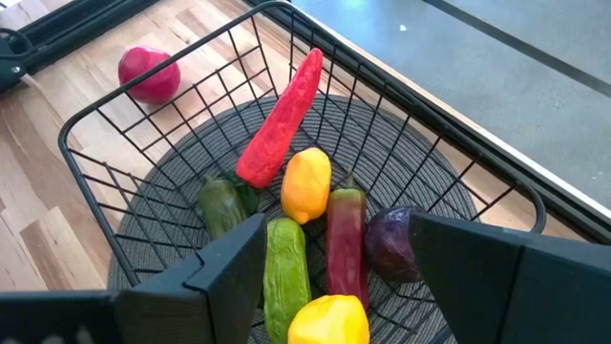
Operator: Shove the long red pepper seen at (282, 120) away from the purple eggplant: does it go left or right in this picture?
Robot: left
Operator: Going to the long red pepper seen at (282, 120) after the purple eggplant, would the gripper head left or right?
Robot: left
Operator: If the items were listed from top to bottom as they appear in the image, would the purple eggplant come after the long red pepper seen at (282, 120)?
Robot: yes
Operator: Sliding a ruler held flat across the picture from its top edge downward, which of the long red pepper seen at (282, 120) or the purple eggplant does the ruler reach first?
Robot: the long red pepper
